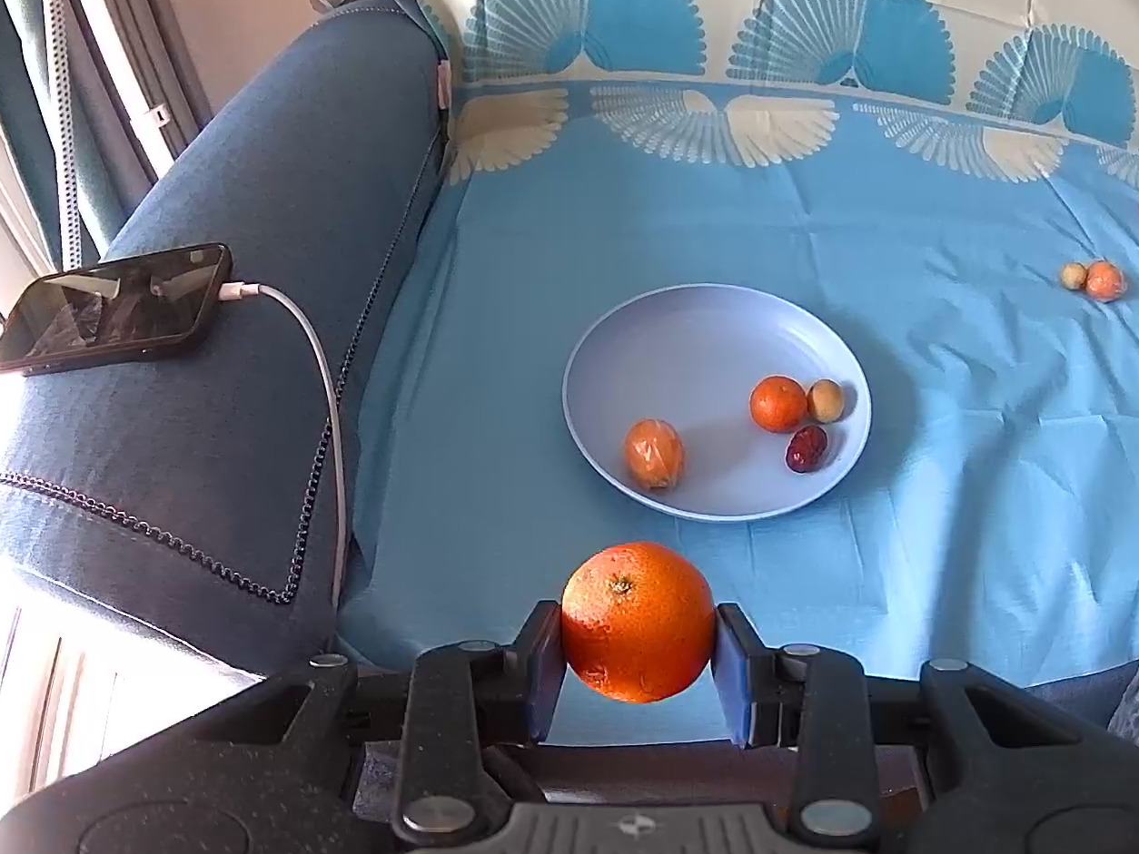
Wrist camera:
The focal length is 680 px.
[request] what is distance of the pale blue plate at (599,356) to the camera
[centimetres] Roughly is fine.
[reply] It's 45 cm away.
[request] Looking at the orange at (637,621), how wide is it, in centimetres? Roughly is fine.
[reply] 3 cm
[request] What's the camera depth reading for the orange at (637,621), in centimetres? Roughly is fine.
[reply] About 13 cm from the camera.
